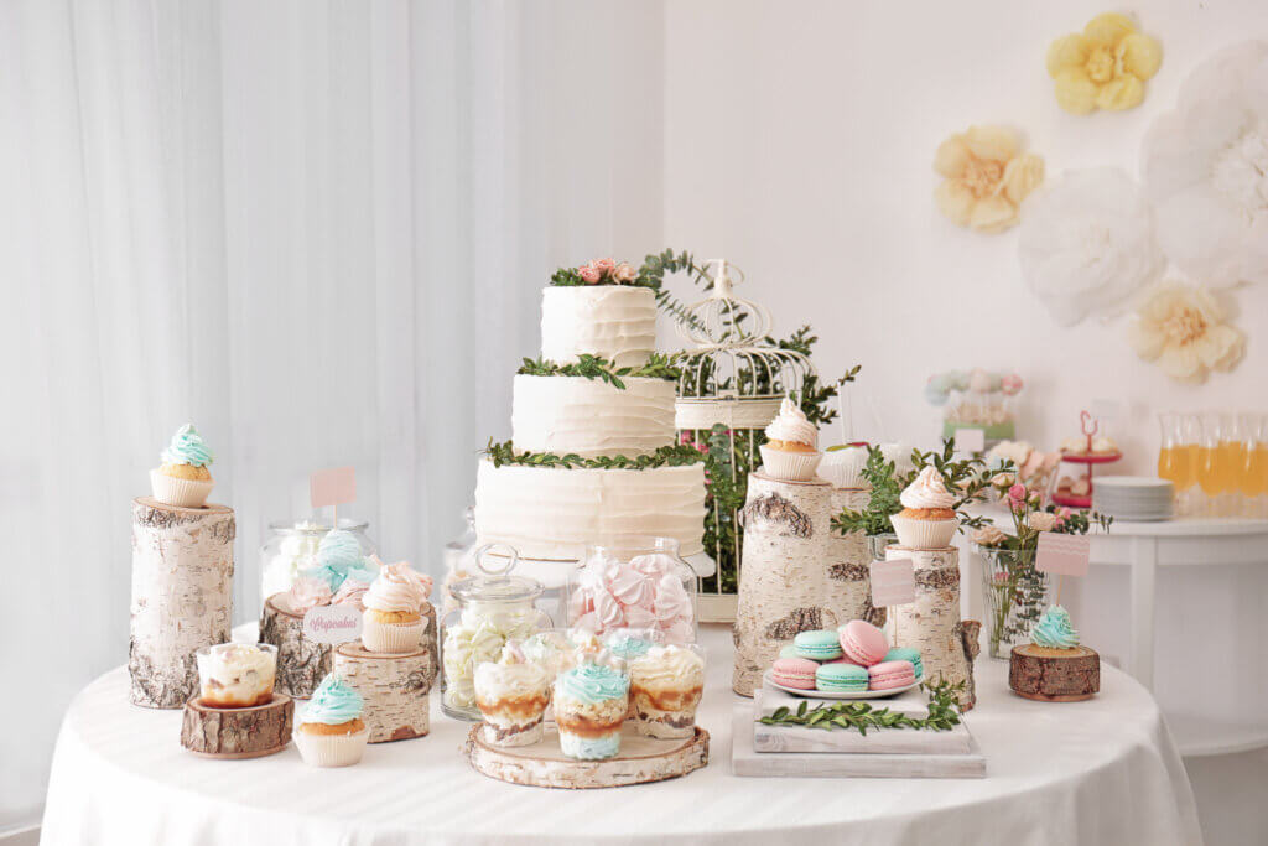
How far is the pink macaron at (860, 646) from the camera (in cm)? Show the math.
Edges: (839, 643), (889, 644)
True span ≈ 7.0 cm
Apparent span = √((889 - 839)² + (644 - 643)²) = 50 px
Focal length ≈ 1160 px
Depth = focal length × true span / apparent span = 1160 × 7.0 / 50 = 162.4 cm
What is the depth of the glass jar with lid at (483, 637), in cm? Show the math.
Edges: (537, 581), (444, 712)
True span ≈ 23.2 cm
Apparent span = √((537 - 444)² + (712 - 581)²) = 161 px
Depth = focal length × true span / apparent span = 1160 × 23.2 / 161 = 167.2 cm
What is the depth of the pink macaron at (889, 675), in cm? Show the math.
Edges: (869, 677), (915, 672)
True span ≈ 6.3 cm
Apparent span = √((915 - 869)² + (677 - 672)²) = 46 px
Depth = focal length × true span / apparent span = 1160 × 6.3 / 46 = 158.9 cm
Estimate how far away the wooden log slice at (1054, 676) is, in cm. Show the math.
Edges: (1008, 670), (1100, 675)
True span ≈ 14.6 cm
Apparent span = √((1100 - 1008)² + (675 - 670)²) = 92 px
Depth = focal length × true span / apparent span = 1160 × 14.6 / 92 = 184.1 cm
